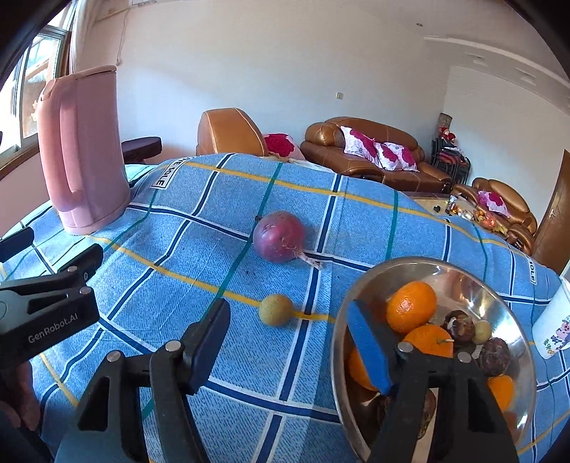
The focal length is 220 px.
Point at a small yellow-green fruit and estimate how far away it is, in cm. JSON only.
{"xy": [276, 309], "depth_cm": 15.9}
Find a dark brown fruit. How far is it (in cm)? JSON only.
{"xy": [458, 323], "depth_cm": 15.0}
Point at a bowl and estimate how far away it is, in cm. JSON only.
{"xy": [460, 290], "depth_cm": 18.7}
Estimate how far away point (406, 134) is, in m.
2.641
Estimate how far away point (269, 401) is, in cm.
11.6
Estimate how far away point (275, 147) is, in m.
1.695
